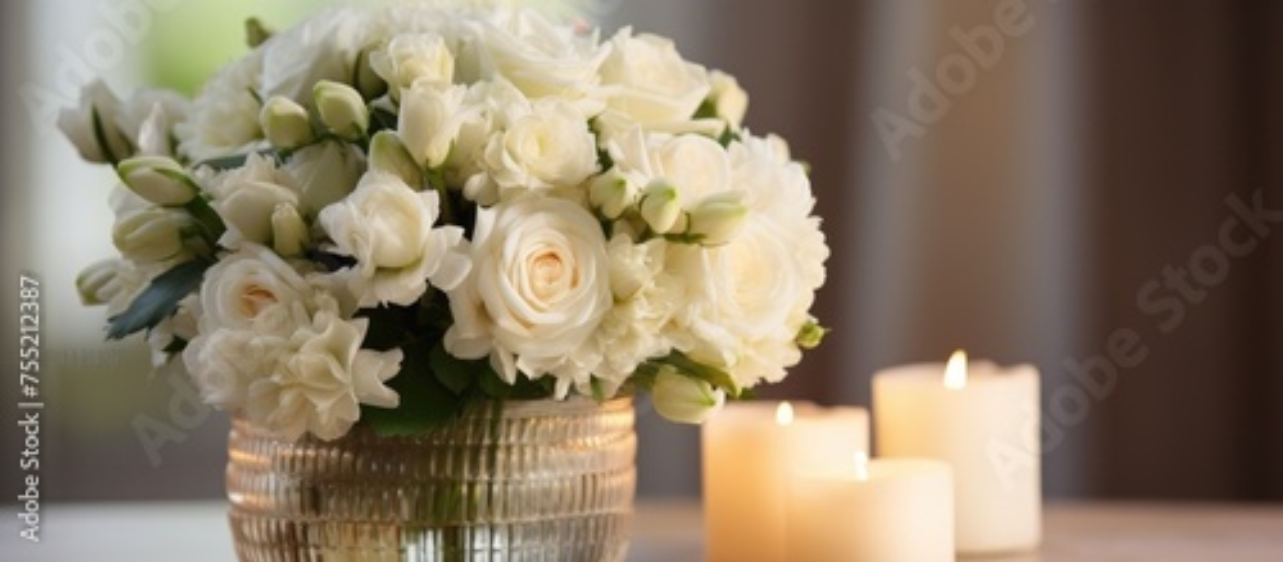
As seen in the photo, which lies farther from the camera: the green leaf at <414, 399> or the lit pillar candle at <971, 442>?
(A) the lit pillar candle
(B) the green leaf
A

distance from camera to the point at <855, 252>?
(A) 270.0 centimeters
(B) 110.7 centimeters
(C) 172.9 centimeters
C

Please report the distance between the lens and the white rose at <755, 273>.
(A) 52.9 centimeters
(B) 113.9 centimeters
B

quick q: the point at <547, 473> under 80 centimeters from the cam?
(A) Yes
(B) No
B

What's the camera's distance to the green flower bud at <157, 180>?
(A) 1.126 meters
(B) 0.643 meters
A

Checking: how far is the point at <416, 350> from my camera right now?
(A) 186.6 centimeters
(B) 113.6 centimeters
B

